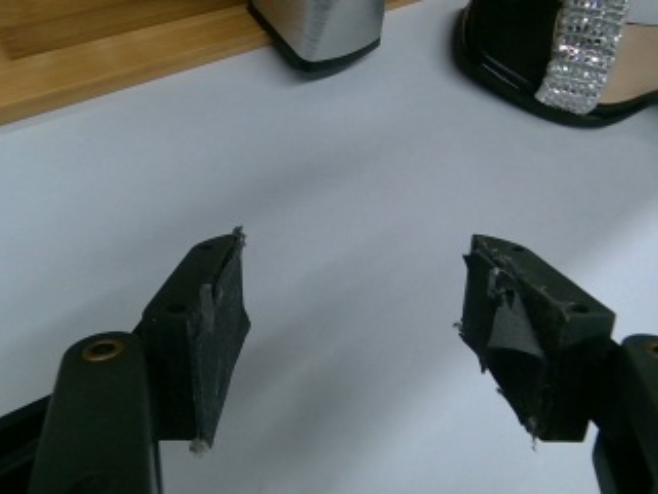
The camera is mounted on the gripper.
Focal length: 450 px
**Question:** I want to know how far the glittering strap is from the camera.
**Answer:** 0.227 m, roughly.

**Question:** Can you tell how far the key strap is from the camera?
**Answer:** There isn't a key strap in this view.

